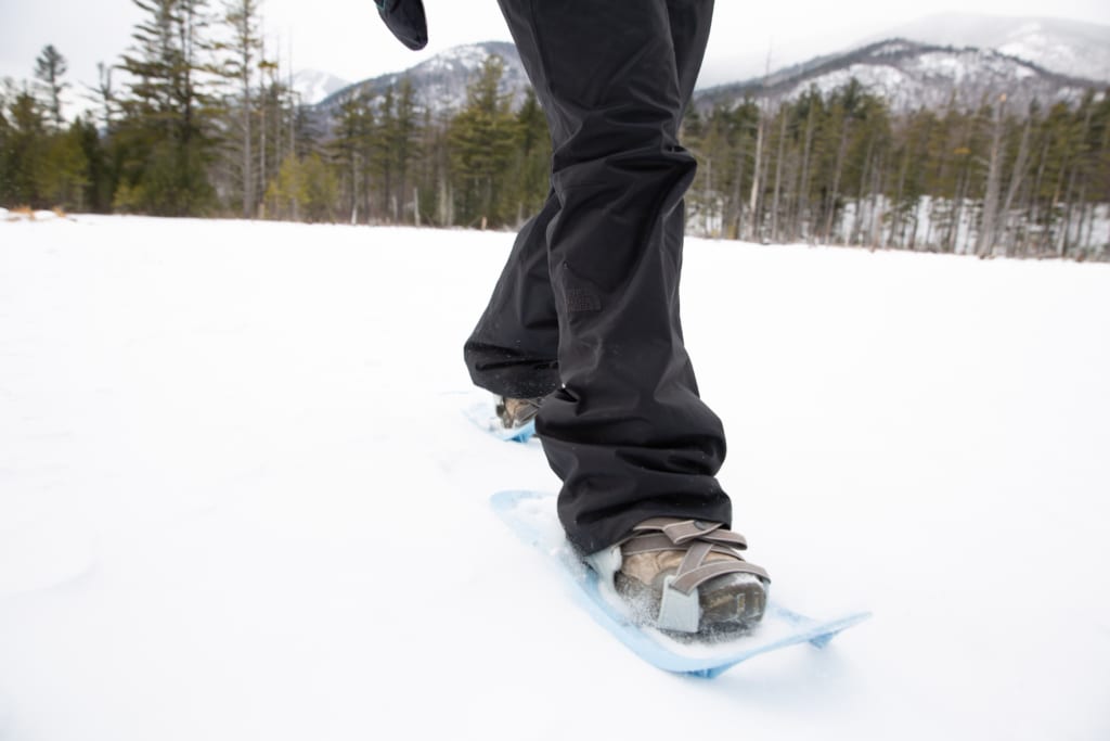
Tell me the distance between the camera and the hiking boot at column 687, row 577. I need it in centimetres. 85.1
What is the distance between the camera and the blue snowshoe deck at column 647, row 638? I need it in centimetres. 85.2
